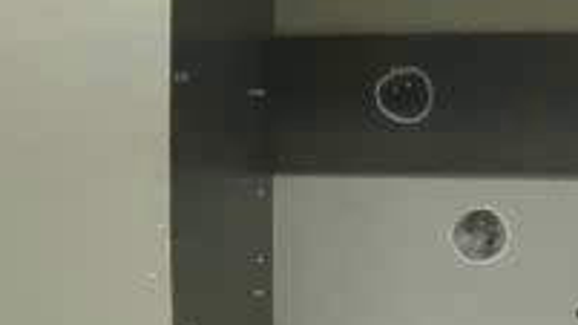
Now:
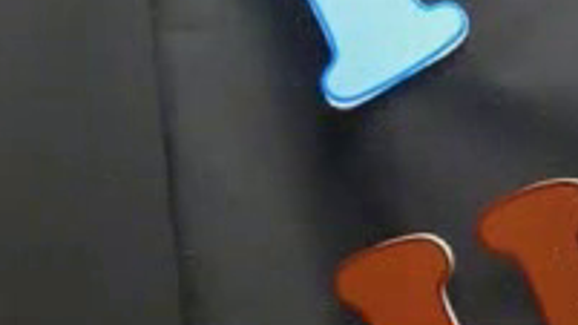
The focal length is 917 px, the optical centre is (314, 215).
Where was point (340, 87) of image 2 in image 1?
out of view
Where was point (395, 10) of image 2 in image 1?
out of view
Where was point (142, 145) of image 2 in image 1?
out of view
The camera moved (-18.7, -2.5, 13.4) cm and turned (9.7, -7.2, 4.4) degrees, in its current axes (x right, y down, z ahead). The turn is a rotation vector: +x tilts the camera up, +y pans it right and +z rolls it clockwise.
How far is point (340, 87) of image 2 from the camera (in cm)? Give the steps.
In image 1: out of view, so can't triangulate
Depth: about 101.0 cm
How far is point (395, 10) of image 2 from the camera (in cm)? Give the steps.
In image 1: out of view, so can't triangulate
Depth: about 98.9 cm
